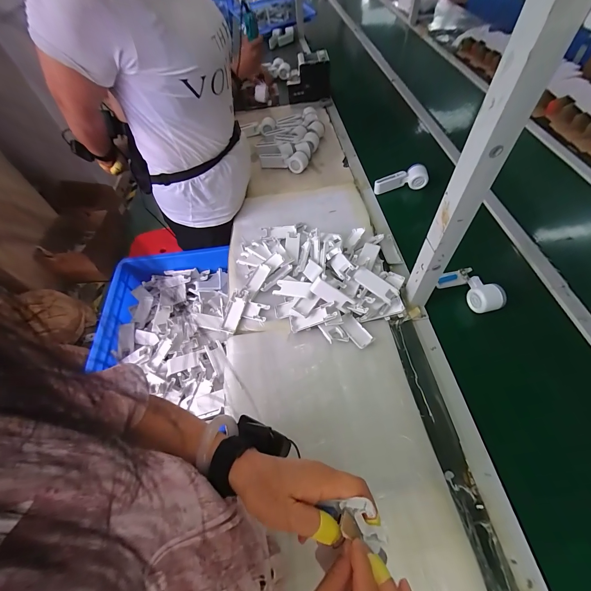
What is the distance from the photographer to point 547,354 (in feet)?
2.24

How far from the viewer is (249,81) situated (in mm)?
1191

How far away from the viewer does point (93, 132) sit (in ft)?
2.37

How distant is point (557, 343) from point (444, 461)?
431mm

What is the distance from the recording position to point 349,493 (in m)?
0.26

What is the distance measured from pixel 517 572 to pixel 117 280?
3.506 feet

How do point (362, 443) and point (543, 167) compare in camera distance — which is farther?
point (543, 167)

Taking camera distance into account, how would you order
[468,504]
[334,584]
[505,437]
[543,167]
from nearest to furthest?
1. [334,584]
2. [468,504]
3. [505,437]
4. [543,167]

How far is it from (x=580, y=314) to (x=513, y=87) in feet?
1.86

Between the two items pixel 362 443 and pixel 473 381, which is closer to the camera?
pixel 362 443

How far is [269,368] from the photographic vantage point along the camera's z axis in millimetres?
608

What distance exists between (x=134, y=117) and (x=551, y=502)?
3.983 ft

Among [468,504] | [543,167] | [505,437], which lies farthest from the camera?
[543,167]

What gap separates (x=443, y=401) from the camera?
54.7 centimetres

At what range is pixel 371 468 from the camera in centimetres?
49.3

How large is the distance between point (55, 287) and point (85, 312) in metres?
0.28

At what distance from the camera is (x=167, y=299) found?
873 mm

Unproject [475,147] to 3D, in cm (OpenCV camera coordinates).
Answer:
(23.9, -19.6, 38.3)

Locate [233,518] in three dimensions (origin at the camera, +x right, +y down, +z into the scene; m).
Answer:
(-0.058, 0.207, 0.267)

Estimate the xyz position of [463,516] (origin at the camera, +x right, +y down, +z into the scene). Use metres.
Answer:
(0.263, 0.347, 0.450)

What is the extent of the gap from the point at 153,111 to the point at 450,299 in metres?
0.80

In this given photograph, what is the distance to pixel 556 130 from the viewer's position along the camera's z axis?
1074mm

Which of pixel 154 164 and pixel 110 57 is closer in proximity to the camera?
pixel 110 57
